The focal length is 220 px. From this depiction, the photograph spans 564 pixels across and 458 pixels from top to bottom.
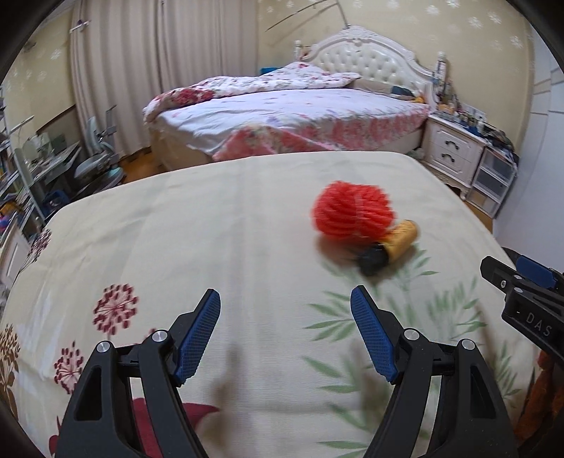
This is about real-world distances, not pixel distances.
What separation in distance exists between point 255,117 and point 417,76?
1908mm

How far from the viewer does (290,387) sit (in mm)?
108

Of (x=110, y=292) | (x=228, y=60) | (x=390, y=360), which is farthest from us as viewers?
(x=228, y=60)

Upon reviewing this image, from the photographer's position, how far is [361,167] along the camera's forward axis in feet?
0.981

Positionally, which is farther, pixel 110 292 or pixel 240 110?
pixel 240 110

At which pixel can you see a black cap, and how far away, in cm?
[372,260], 15.6 cm

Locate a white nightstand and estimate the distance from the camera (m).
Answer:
[455,148], 1.193 m

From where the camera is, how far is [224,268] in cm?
17.6

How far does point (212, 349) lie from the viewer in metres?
0.125

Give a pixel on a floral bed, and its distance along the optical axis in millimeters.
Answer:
(282, 109), 638 millimeters

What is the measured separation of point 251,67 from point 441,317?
3.406 m

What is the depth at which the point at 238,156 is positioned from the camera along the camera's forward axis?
44.1 centimetres

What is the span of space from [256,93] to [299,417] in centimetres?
135.1

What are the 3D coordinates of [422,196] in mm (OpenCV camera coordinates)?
(187, -54, 248)

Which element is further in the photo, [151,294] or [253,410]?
[151,294]

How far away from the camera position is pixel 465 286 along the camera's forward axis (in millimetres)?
147

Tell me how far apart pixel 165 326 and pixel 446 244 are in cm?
27.5

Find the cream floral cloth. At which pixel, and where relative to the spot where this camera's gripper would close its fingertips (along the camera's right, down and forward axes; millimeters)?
(212, 225), offset (-75, -46, 85)

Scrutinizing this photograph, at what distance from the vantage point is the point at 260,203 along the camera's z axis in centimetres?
24.0

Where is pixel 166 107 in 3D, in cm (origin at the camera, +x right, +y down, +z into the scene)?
(-69.2, -75.7, 95.8)

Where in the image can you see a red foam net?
[353, 215]

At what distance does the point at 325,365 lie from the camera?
4.63 inches
